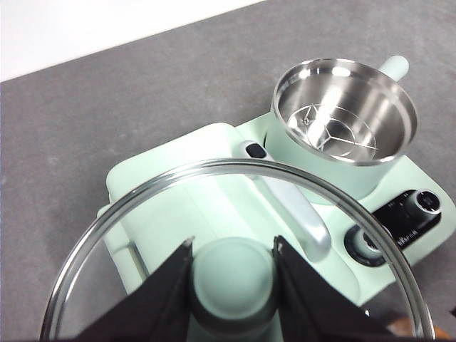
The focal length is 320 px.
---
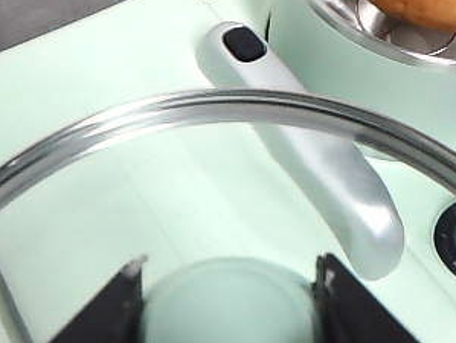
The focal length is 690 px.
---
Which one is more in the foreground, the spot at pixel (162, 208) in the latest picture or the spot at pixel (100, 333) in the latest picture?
The closer one is the spot at pixel (100, 333) in the latest picture.
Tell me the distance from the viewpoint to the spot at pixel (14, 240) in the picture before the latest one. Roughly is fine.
Close to 394 mm.
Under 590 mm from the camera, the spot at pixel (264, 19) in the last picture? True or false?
True.
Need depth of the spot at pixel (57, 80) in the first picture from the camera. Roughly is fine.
Depth: 551 mm.
